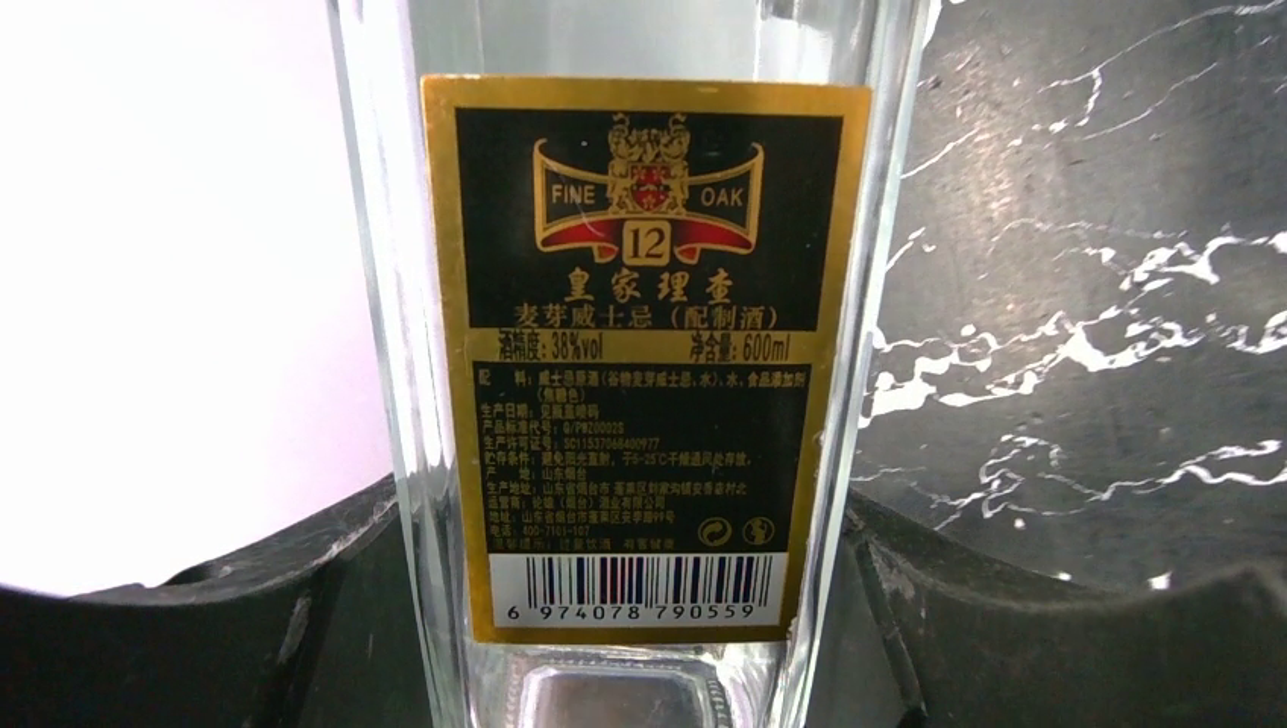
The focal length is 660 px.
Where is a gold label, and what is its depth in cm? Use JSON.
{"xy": [645, 200], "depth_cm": 6.8}
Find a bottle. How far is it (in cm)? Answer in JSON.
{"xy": [627, 155], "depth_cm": 6.7}
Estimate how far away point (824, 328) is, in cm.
7.5
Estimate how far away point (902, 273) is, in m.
0.26
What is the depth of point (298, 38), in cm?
51.8
